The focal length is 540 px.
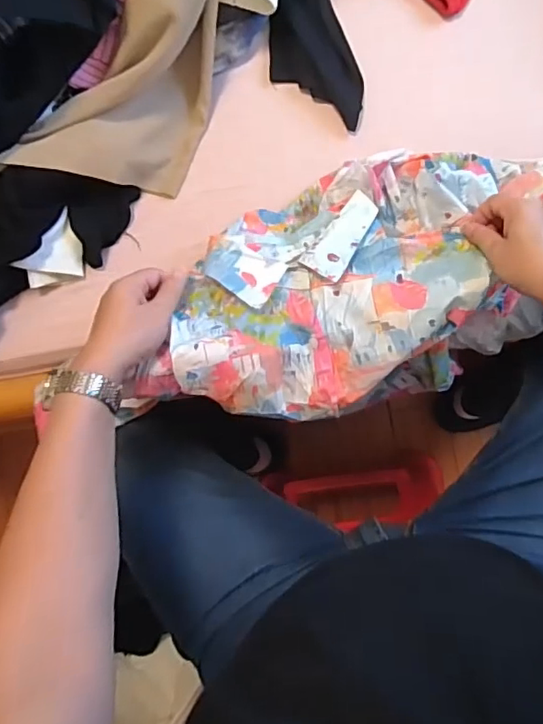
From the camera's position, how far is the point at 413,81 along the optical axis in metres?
0.716

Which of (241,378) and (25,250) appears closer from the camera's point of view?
(241,378)

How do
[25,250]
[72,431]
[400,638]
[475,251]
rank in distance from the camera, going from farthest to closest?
[25,250] > [475,251] > [72,431] > [400,638]

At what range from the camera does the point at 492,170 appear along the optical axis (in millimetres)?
581

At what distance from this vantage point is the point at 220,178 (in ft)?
2.269

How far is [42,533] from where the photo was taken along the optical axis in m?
0.450

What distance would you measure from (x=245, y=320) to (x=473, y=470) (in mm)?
329

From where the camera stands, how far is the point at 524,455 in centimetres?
61.1

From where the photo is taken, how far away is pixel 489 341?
68.0 cm

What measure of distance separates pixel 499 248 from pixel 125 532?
51.1 centimetres

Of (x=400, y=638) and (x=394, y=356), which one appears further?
(x=394, y=356)

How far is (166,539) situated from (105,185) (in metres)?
0.414

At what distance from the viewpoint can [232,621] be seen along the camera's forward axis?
0.600 meters

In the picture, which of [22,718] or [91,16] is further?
[91,16]

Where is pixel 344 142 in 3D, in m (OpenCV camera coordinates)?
(0.095, -0.282, 0.666)

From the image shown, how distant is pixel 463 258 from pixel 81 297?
46.6 centimetres

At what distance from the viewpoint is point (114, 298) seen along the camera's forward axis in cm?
54.8

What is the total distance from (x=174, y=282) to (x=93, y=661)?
32.7 cm

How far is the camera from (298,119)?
2.216 ft

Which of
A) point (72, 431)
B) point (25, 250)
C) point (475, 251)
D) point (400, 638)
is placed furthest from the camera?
point (25, 250)

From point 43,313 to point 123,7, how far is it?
366 mm

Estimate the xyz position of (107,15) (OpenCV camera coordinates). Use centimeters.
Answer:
(-17.0, -36.7, 56.8)

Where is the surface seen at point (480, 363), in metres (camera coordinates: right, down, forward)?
(0.406, -0.001, 1.013)
